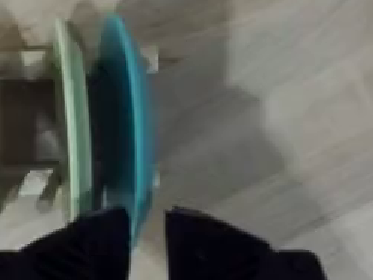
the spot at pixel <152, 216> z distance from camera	34 cm
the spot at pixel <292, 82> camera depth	34 cm
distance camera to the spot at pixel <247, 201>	35 cm
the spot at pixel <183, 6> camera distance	32 cm
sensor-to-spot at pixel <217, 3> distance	33 cm
